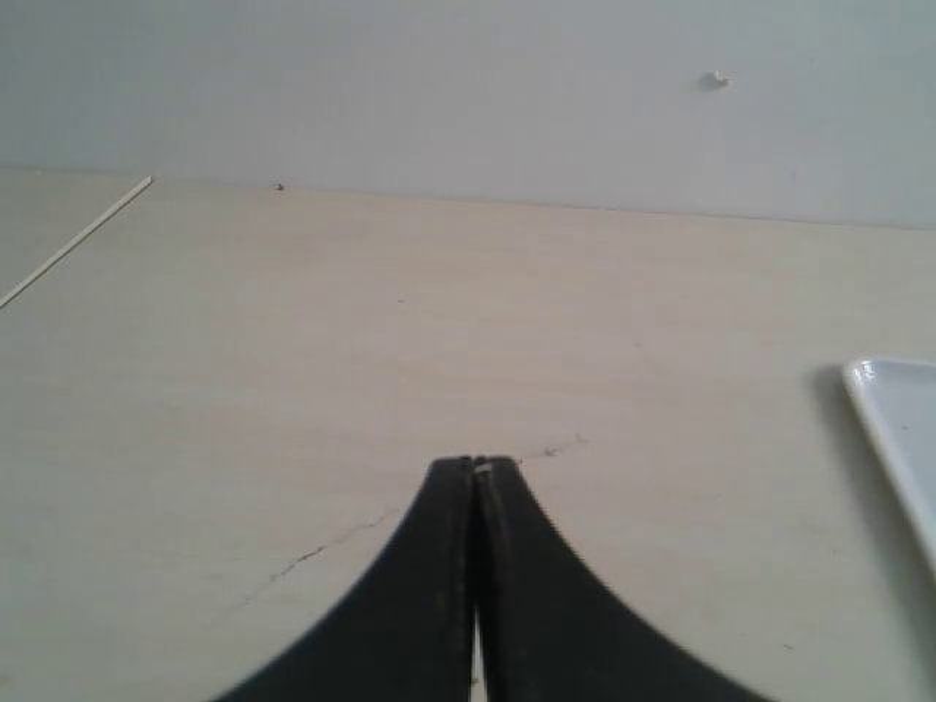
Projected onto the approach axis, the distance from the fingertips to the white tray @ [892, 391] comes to 30.1 cm.
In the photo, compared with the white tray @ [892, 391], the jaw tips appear lower.
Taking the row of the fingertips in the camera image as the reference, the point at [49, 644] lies below it.
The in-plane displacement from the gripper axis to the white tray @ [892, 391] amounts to 26.0 cm right and 12.7 cm down.
